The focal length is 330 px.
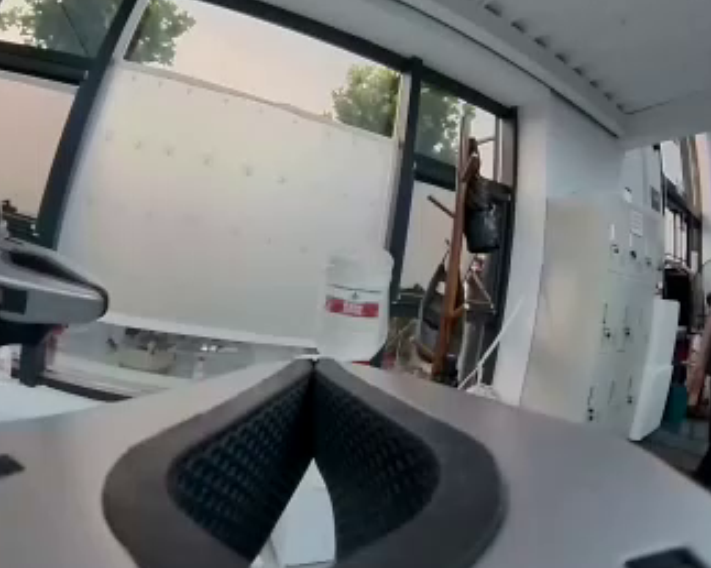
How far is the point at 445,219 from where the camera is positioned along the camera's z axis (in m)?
2.161

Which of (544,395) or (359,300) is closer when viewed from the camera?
(359,300)

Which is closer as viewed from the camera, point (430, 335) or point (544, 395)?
point (430, 335)

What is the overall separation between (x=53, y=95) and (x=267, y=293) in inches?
58.90

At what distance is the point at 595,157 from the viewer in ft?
7.469

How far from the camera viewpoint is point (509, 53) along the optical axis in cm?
171.7

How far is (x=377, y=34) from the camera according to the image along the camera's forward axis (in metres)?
1.604

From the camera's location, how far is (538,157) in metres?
2.025

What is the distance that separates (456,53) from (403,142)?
0.682 metres

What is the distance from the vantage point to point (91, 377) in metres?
1.396

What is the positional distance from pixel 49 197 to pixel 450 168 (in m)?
2.178

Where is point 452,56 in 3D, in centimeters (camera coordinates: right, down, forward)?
(64.1, -137.2, 172.7)

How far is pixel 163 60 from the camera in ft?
4.218

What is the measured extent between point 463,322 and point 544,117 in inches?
75.32

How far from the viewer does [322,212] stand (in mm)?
1731

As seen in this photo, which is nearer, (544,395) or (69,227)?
(69,227)

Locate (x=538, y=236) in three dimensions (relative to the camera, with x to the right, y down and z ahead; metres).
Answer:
(1.172, -0.262, 2.015)
